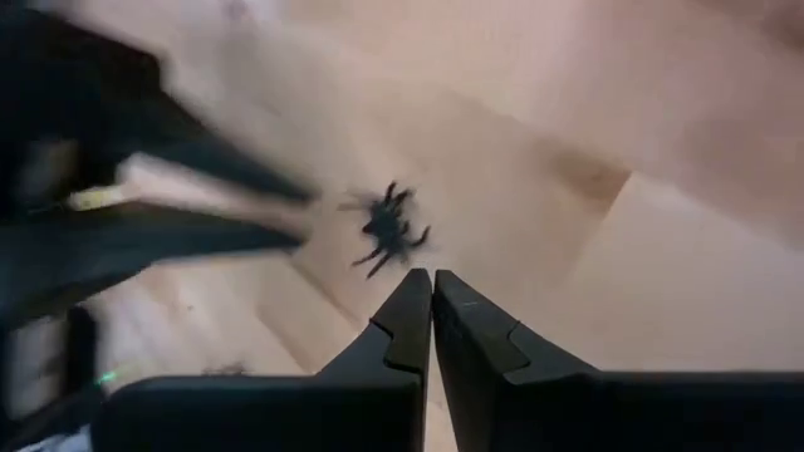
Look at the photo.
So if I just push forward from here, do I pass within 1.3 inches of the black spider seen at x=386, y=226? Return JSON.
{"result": true}
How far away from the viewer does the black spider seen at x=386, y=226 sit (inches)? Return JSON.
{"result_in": 5.1}
